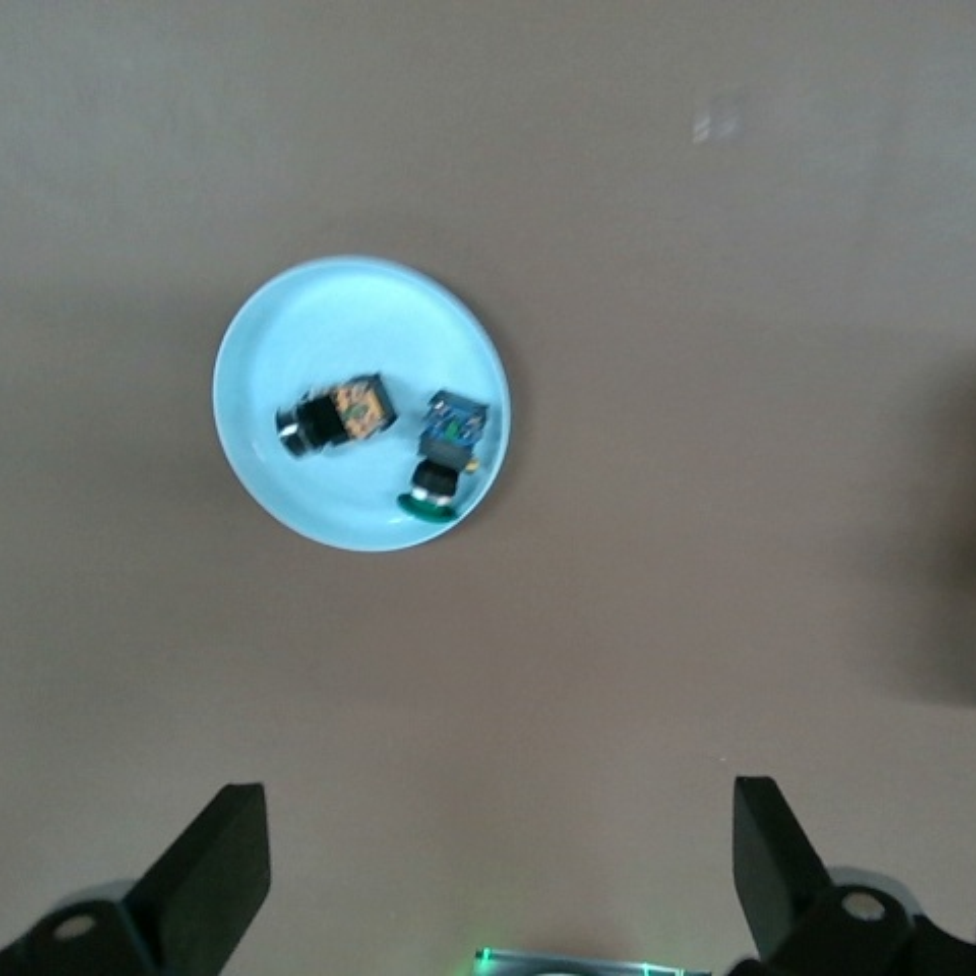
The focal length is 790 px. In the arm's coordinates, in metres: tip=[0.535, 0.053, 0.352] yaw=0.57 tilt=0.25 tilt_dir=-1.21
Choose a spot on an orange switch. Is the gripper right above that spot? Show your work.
Orange switch: pixel (342, 413)
Spot straight below the gripper: (567, 409)
Error right in the picture ≈ -0.136 m
Error up in the picture ≈ 0.005 m
Picture right, in the arm's axes = (cos(yaw), sin(yaw)) = (cos(0.57), sin(0.57)) = (0.842, 0.540)
Picture up, in the arm's axes = (-sin(yaw), cos(yaw)) = (-0.540, 0.842)
Move = error right * picture right + error up * picture up = -0.136 * (0.842, 0.540) + 0.005 * (-0.540, 0.842) = (-0.117, -0.069) m
New position = tip + move = (0.535, 0.053) + (-0.117, -0.069) = (0.418, -0.016) m
Distance to move = sqrt((-0.117)^2 + (-0.069)^2) = 0.136 m
Lined up (within 0.02 m)? 0.136 >= 0.02, so no
